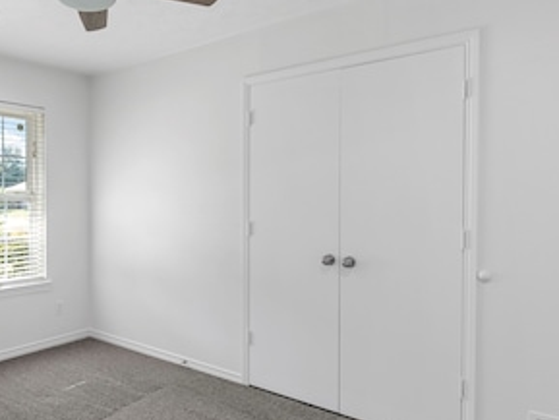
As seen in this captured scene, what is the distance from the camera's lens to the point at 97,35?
324cm

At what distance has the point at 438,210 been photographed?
294 centimetres

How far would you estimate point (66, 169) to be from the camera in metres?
4.12

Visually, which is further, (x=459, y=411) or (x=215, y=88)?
(x=215, y=88)

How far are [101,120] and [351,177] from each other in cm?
239

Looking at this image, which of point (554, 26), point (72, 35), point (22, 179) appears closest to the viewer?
point (554, 26)

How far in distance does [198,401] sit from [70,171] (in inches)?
90.1

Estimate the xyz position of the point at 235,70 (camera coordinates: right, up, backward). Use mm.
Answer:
(-353, 1016, -3558)

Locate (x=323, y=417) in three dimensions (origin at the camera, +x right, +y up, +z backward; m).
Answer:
(0.21, -1.23, -3.21)

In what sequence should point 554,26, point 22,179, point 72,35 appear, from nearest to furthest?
1. point 554,26
2. point 72,35
3. point 22,179

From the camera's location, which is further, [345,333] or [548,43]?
[345,333]

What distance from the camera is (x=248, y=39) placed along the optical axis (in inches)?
138

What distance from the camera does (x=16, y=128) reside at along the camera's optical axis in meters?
3.71

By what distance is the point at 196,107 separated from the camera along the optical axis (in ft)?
12.3

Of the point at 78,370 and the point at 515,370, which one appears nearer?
the point at 515,370

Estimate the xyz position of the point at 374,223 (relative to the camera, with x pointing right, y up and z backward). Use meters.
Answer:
(0.49, -0.07, -3.10)

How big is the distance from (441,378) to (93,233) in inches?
118

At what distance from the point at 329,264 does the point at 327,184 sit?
19.3 inches

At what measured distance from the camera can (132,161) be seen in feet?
13.4

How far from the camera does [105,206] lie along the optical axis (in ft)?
14.1

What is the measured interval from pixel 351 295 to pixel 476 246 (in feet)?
2.40

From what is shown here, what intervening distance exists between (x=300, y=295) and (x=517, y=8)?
195 cm

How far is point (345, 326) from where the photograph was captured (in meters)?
3.23
